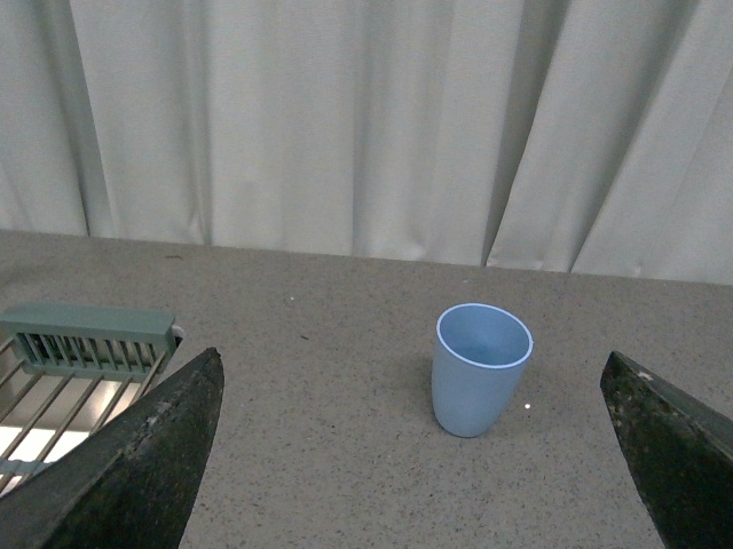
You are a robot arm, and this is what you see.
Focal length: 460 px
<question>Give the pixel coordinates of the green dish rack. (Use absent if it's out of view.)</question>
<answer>(71, 356)</answer>
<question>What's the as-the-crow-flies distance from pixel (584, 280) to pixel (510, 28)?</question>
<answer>Roughly 353 mm</answer>
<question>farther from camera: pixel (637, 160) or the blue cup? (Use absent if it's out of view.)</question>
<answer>Pixel (637, 160)</answer>
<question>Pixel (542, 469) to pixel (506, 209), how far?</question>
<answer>Roughly 328 mm</answer>
